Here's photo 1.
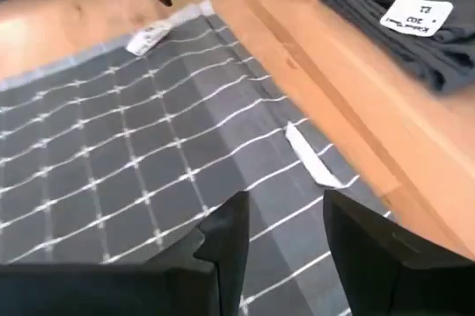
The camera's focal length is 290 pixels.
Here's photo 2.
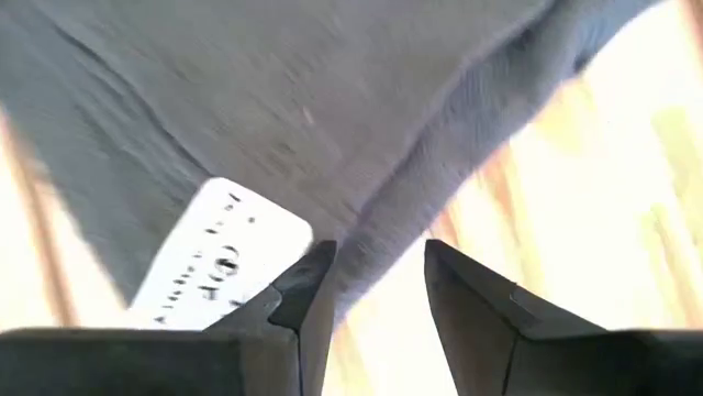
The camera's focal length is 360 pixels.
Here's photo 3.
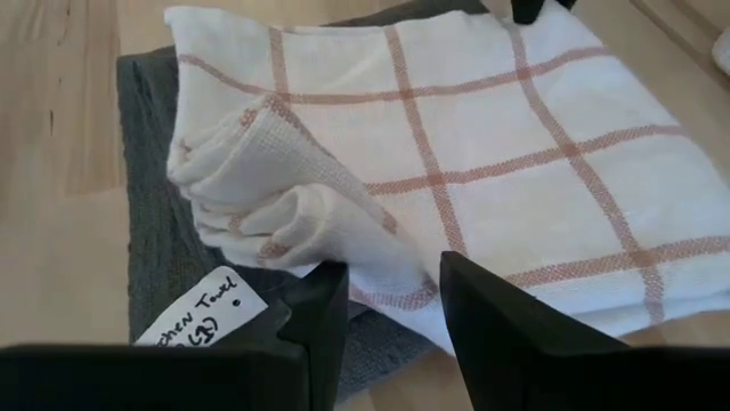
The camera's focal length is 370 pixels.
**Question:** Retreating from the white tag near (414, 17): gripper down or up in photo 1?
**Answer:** down

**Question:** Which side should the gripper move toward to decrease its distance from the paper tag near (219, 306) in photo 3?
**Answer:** left

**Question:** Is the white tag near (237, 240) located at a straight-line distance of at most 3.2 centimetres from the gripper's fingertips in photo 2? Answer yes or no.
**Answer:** no

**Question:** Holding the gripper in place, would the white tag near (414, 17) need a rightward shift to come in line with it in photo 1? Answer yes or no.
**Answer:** no

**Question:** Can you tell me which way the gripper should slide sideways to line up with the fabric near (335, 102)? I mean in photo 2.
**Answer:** left

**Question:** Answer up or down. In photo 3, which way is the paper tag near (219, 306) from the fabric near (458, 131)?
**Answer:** down

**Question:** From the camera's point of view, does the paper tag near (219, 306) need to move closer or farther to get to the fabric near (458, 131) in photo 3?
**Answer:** farther

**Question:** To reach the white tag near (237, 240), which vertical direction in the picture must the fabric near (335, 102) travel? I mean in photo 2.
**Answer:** down

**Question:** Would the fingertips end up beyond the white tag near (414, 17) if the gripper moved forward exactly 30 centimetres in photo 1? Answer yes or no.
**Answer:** yes

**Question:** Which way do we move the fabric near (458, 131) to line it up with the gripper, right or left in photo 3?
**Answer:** left

